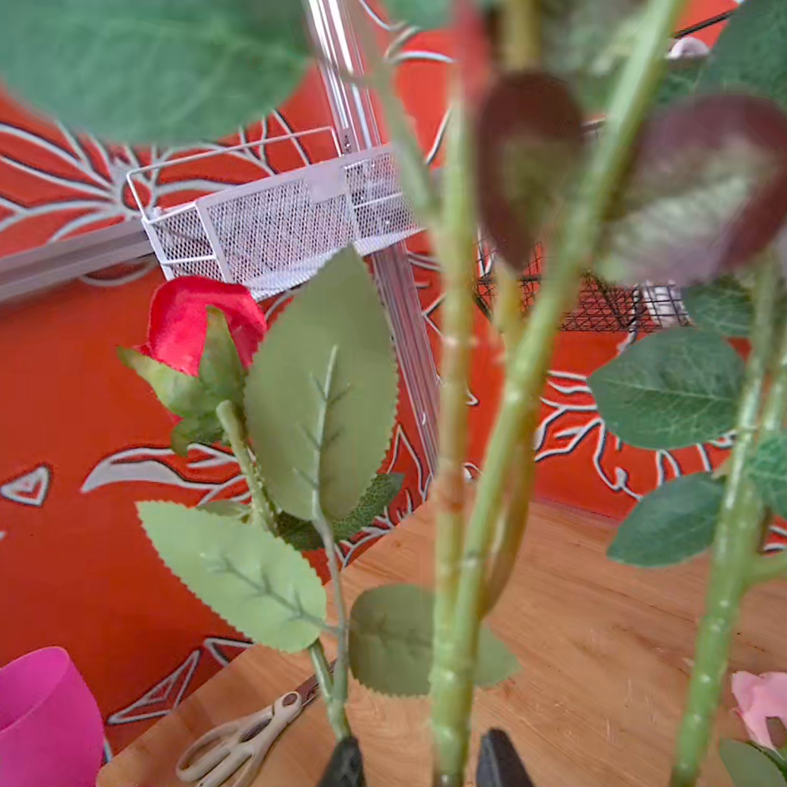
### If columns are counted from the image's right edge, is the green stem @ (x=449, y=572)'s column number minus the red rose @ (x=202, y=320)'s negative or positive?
Negative

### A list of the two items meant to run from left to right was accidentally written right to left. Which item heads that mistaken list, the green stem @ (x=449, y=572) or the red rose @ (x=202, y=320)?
The green stem

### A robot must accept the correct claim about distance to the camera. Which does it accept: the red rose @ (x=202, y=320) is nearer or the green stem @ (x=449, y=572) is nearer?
The green stem is nearer

